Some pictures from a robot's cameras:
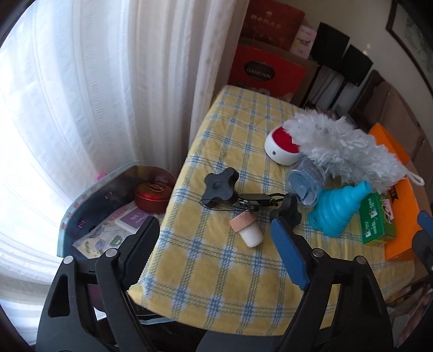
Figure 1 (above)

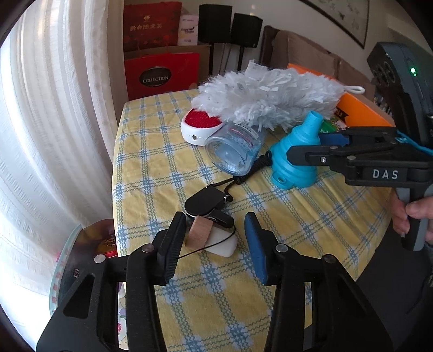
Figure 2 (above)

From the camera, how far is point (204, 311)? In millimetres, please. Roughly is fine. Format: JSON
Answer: {"estimate_mm": 80}
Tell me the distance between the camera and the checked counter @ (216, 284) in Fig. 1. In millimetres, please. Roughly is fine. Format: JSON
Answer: {"estimate_mm": 118}
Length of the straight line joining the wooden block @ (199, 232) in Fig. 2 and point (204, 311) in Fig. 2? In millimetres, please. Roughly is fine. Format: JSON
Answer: {"estimate_mm": 55}
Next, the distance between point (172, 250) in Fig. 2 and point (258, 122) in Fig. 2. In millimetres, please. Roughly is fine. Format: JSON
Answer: {"estimate_mm": 133}
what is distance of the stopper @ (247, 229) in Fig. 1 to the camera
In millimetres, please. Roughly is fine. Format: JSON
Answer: {"estimate_mm": 135}
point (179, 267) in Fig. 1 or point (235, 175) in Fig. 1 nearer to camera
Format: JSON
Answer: {"estimate": "point (179, 267) in Fig. 1"}
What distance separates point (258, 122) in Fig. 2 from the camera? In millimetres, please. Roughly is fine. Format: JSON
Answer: {"estimate_mm": 154}
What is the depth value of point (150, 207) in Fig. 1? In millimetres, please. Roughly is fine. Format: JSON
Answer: {"estimate_mm": 377}
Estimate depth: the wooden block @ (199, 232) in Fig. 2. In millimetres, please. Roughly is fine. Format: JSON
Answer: {"estimate_mm": 100}
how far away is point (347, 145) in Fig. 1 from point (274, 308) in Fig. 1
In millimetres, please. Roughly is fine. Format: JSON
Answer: {"estimate_mm": 173}
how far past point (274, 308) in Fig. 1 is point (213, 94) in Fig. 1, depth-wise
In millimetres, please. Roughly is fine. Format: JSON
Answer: {"estimate_mm": 253}
